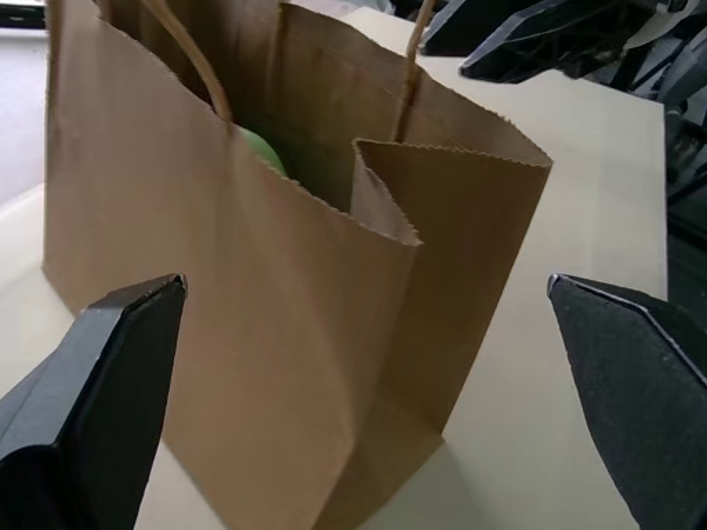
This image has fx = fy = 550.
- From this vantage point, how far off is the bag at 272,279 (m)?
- about 0.147 m
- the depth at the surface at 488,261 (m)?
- about 0.169 m
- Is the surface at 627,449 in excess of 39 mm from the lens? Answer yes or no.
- yes
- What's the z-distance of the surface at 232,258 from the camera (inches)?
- about 6.2 in
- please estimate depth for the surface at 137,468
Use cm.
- about 7.5 cm
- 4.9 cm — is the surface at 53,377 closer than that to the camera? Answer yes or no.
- no
